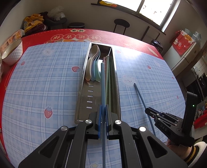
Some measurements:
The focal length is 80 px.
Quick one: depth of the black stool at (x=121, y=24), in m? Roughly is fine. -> 0.91 meters
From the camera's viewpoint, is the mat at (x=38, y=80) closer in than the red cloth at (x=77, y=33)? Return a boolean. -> true
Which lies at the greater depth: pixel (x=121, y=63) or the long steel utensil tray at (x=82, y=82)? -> pixel (x=121, y=63)
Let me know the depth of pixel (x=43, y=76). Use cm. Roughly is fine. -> 20 centimeters
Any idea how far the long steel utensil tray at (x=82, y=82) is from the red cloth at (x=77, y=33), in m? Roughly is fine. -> 0.38 meters
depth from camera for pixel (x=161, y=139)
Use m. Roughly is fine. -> 0.18 meters
